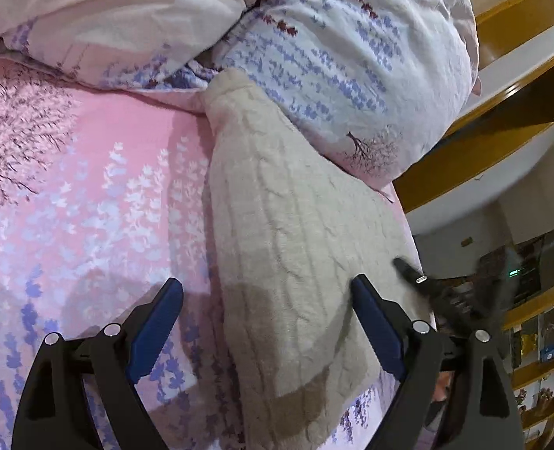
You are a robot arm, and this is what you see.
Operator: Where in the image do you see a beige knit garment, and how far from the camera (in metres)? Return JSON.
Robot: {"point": [291, 234], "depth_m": 0.112}
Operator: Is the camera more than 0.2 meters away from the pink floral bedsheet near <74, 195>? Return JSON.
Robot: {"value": false}
